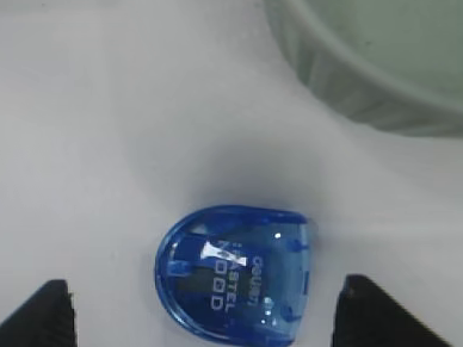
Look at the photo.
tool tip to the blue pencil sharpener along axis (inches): 1.1
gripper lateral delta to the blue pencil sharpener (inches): right 0.3
